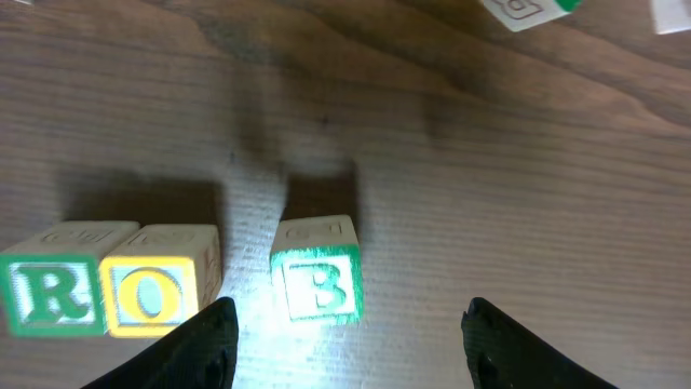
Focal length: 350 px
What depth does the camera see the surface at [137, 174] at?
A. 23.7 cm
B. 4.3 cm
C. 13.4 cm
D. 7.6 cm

C.

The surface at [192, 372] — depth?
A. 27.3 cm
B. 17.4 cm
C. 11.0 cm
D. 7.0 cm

D.

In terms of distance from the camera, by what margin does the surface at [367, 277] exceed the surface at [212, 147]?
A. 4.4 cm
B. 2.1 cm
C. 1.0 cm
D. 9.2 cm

B.

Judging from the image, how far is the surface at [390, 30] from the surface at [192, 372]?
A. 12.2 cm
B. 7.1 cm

A.

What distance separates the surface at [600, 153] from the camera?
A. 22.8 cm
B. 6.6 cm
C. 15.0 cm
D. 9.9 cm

C.

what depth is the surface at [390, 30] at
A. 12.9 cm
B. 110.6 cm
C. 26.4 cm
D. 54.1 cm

A.

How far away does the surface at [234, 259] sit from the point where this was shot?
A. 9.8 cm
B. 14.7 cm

B.

